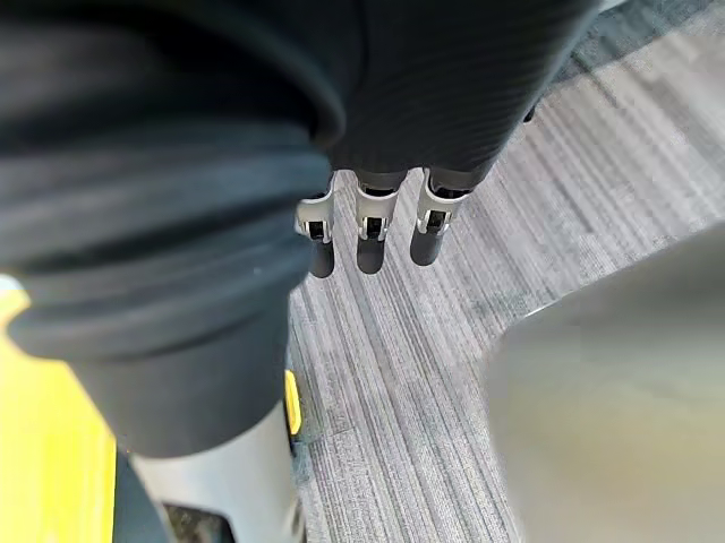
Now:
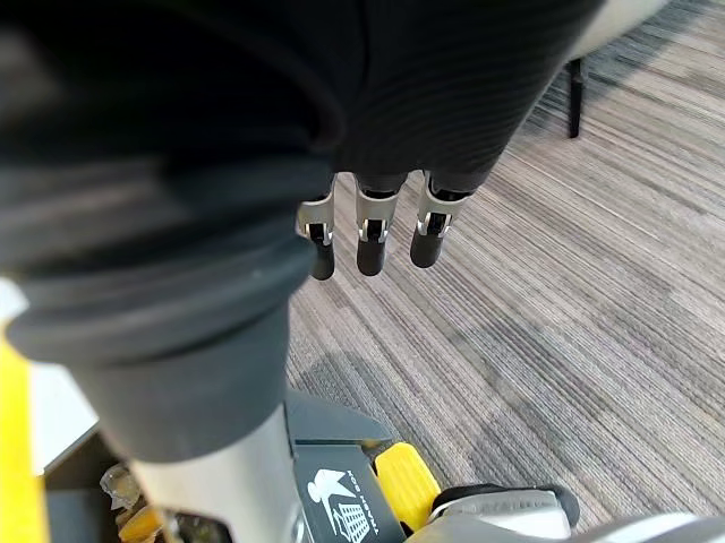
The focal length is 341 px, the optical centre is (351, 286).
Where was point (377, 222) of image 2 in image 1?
on the gripper
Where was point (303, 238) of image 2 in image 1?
on the gripper
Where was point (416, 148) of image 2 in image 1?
on the gripper
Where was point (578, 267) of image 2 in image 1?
[470, 247]
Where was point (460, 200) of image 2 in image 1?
on the gripper
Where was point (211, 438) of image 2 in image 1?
on the gripper
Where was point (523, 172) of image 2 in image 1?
hidden
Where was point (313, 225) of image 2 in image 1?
on the gripper
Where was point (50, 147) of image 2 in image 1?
on the gripper
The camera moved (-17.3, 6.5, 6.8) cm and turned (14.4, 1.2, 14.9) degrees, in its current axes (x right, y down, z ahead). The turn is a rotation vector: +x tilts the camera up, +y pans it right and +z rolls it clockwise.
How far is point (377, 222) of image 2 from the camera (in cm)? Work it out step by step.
In image 1: it moves with the camera, so can't triangulate
Depth by eye ≈ 15.5 cm
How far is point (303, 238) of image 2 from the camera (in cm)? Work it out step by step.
In image 1: it moves with the camera, so can't triangulate
Depth by eye ≈ 6.4 cm
